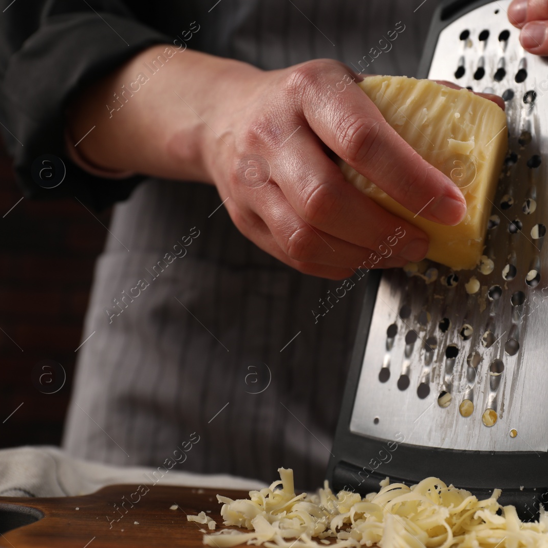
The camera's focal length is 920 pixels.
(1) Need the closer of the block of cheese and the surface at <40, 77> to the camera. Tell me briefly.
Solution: The block of cheese, it seems.
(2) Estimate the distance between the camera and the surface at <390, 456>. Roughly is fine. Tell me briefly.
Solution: Roughly 40 centimetres.
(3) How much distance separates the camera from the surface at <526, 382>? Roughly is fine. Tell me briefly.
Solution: Roughly 37 centimetres.
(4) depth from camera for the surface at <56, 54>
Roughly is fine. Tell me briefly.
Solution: Approximately 52 centimetres.
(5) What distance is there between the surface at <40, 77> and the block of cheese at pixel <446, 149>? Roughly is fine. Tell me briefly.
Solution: approx 27 centimetres
